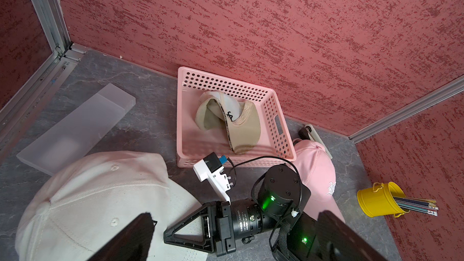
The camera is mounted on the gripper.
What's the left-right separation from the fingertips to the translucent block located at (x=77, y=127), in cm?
Estimate: 31.9 cm left.
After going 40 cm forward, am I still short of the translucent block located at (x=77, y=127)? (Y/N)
N
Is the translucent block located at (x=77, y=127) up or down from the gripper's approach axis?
It's down.
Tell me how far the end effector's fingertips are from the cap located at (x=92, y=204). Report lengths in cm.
That's about 23.4 cm.
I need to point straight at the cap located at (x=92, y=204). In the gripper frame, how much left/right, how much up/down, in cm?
Shift 18.7 cm left and 10.4 cm down.
